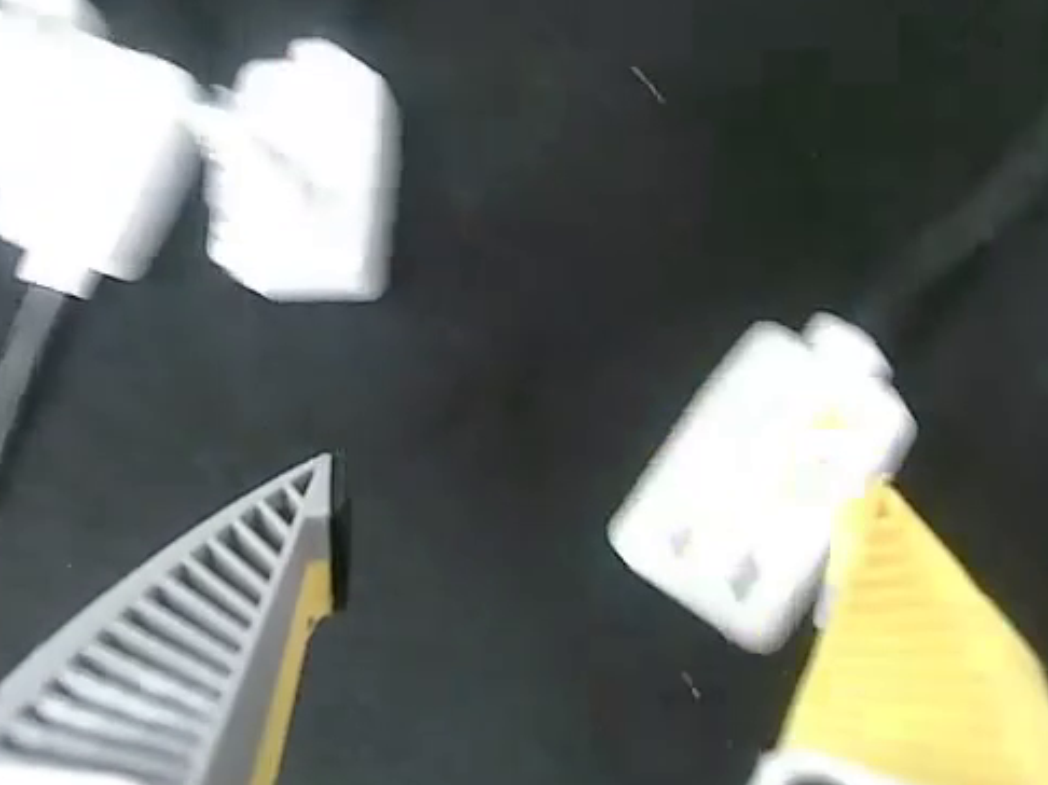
Question: Viewing this image upside down (turned, not mirrored), which side of the corded white block at <302, 136> is the white plug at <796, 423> on, right or left?
Answer: left

Question: If the arm adds an item to the right end of the row formed by the white plug and the corded white block at <302, 136>, which one does it go next to, the corded white block at <302, 136> or the white plug?
Answer: the white plug

Question: If you read the image row by row starting at the top edge, which of the corded white block at <302, 136> or the white plug comes up first?
Answer: the corded white block

Question: Ranking the objects by how close they appear to the image's bottom edge, closest first, does the white plug rank above the corded white block at <302, 136>?
Answer: yes

